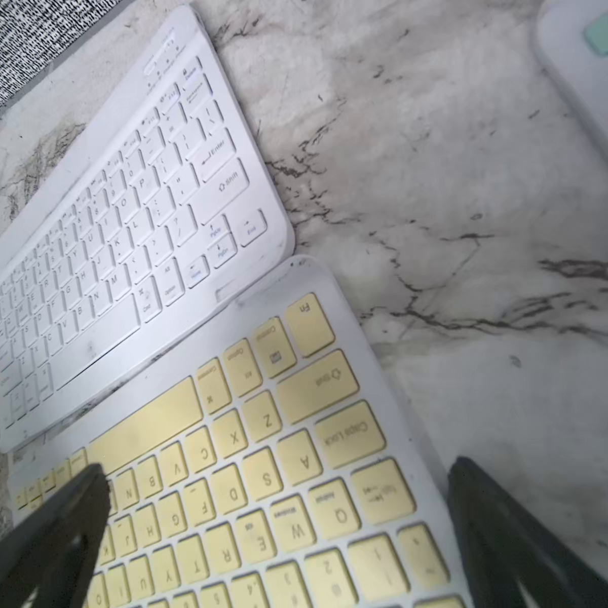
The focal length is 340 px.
Determine the lateral and vertical displacement of the end effector required to align it with the pale yellow keypad at (308, 326) in the tool frame. [metres] No need to be exact.
0.01 meters to the right, then 0.02 meters up
How far ahead along the tool axis is the pale yellow keypad at (308, 326) from the TCP, in metres? No need to be exact.
0.05 meters
